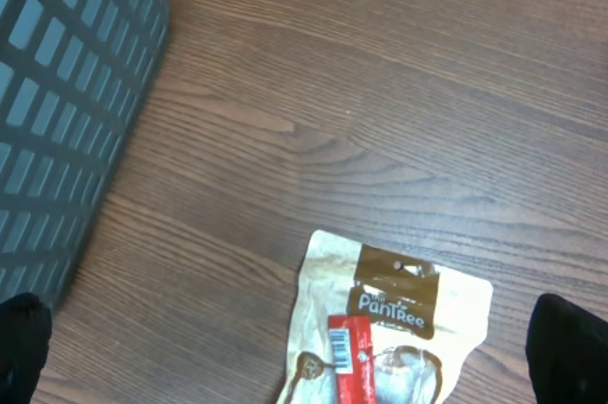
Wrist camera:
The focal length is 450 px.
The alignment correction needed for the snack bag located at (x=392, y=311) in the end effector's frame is 8.9cm to the right and 19.5cm down.
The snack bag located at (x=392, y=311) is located 29.3cm from the end effector's fingertips.
